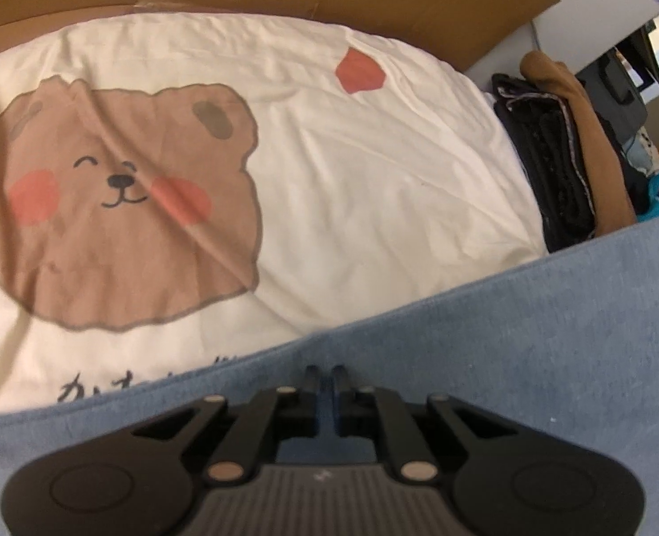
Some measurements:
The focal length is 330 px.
The direct distance between point (244, 26) and the bear-print sheet near (371, 170) works out to 17.7cm.
The range from the camera to the bear-print sheet near (371, 170) is 21.5cm.
Along the camera's viewing axis, point (174, 327) is 13.1cm out.
As for point (384, 32) and point (224, 193), the farther away is point (384, 32).
